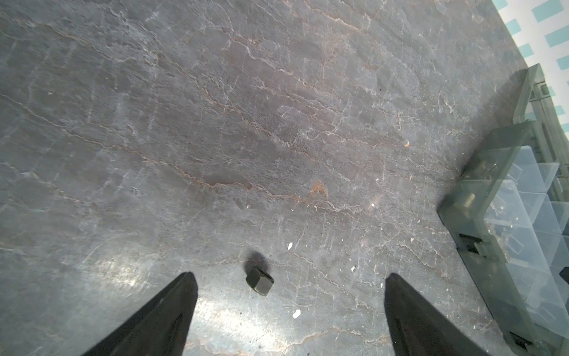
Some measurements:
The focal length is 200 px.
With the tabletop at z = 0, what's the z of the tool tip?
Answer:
around 85 millimetres
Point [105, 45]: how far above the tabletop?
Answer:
around 0 millimetres
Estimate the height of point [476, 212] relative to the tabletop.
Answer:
around 43 millimetres
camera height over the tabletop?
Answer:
around 175 millimetres
